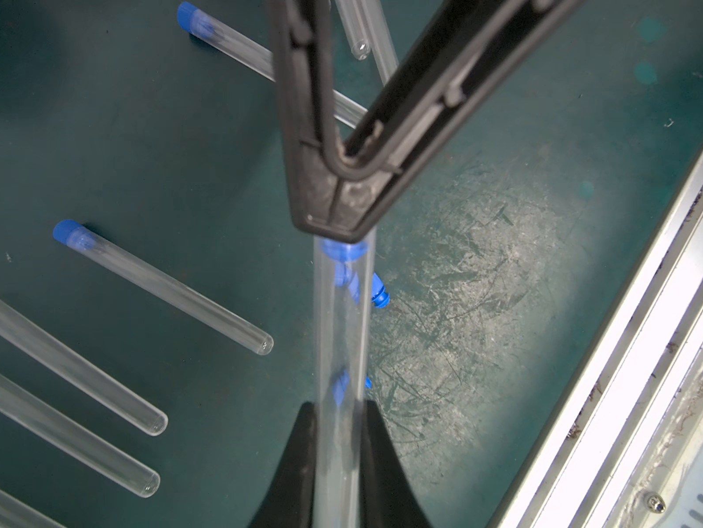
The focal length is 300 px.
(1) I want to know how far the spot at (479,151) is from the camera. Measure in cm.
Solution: Approx. 20.2 cm.
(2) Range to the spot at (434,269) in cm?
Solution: Approx. 20.2 cm.
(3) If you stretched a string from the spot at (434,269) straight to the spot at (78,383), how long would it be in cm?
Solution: Approx. 25.0 cm.
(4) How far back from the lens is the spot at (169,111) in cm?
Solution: Approx. 19.3 cm.
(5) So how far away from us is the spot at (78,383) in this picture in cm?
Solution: Approx. 19.2 cm.
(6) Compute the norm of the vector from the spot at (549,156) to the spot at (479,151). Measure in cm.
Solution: Approx. 4.8 cm.
